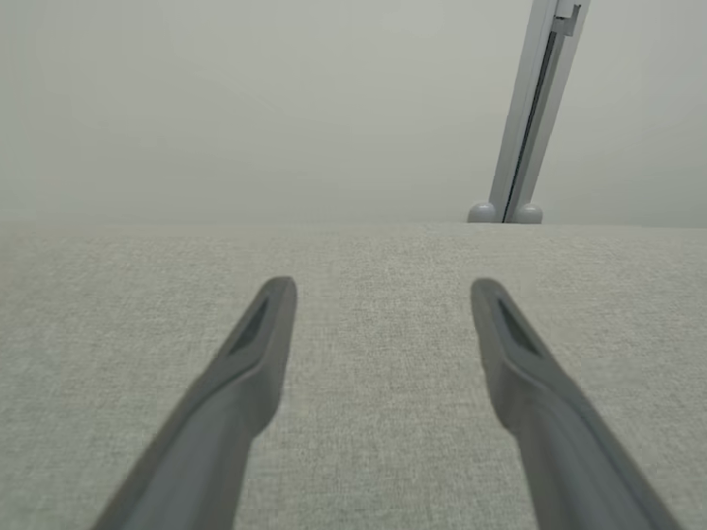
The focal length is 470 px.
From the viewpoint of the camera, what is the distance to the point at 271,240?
0.318 m

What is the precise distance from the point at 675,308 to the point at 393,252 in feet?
0.574

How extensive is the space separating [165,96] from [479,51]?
1.253ft

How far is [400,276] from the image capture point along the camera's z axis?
0.920 ft

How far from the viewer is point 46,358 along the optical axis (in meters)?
0.224

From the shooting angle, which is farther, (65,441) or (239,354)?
(65,441)

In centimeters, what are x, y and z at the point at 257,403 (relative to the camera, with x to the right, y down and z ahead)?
(-1.6, 2.3, 7.9)

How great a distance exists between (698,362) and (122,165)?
0.649 metres

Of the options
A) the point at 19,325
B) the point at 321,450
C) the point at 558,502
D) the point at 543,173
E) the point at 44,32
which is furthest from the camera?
the point at 543,173

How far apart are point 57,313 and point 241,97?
0.396 meters

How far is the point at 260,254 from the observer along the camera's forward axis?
305 mm

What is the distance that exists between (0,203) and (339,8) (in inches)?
20.50

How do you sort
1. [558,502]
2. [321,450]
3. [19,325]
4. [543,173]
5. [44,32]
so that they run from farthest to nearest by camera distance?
[543,173] → [44,32] → [19,325] → [321,450] → [558,502]

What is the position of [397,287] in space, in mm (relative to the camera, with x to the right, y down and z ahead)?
(26, 13, 271)

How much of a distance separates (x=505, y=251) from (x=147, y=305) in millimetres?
223

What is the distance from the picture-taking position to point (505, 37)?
0.534 meters

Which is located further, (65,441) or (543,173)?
(543,173)

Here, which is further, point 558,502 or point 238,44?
point 238,44

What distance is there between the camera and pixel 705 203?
661mm

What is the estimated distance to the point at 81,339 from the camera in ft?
0.772

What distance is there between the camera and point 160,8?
0.519 metres

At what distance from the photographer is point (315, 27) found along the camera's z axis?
0.529m

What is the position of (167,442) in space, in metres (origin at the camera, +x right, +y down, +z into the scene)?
(-0.026, 0.025, 0.067)
